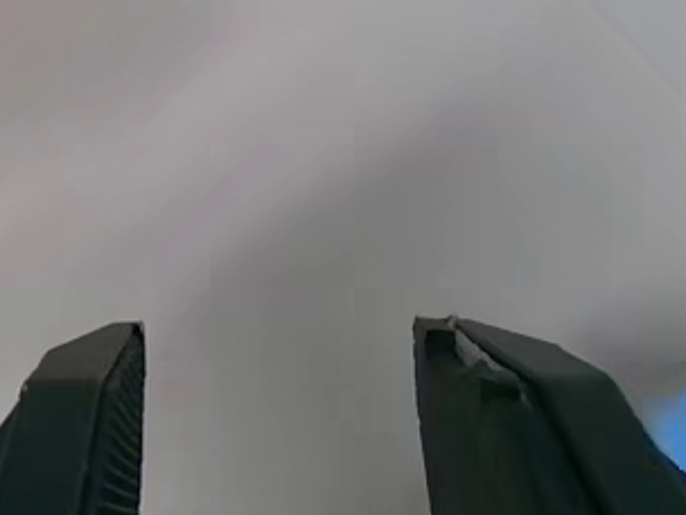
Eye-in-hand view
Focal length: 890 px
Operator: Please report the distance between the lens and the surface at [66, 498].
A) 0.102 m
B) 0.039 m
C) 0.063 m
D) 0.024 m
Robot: C
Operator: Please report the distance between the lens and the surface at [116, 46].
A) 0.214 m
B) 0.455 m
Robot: A
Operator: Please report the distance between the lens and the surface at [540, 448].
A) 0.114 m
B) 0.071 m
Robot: B
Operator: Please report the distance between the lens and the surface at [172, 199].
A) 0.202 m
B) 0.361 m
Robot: A
